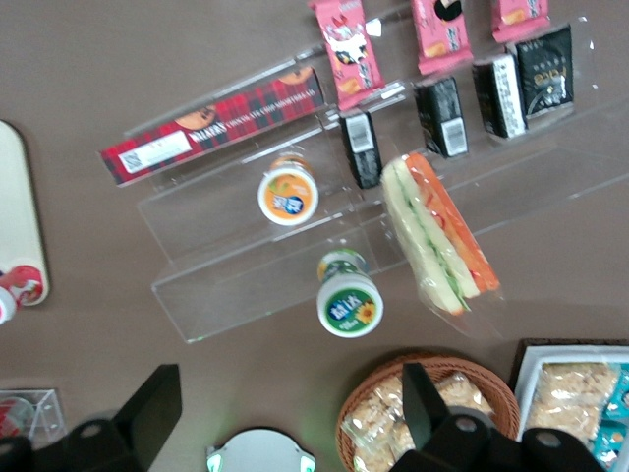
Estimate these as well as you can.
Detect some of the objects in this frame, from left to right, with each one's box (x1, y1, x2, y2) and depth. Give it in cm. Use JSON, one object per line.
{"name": "clear acrylic display stand", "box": [0, 389, 67, 449], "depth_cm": 63.7}
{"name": "red white bottle", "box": [0, 266, 43, 324], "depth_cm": 51.4}
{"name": "red plaid cookie box", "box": [99, 68, 324, 186], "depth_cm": 37.4}
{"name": "pink snack package", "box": [309, 0, 383, 111], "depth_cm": 40.9}
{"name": "brown wicker basket", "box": [336, 353, 520, 472], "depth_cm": 60.4}
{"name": "black snack package", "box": [340, 112, 382, 189], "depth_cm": 35.9}
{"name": "wrapped sandwich", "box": [382, 153, 499, 316], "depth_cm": 30.6}
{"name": "pink snack package", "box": [412, 0, 473, 75], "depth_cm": 39.6}
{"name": "black snack package", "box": [415, 77, 468, 157], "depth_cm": 35.1}
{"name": "black snack package", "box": [473, 54, 527, 139], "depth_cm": 34.6}
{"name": "black snack package", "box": [507, 25, 574, 117], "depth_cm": 36.0}

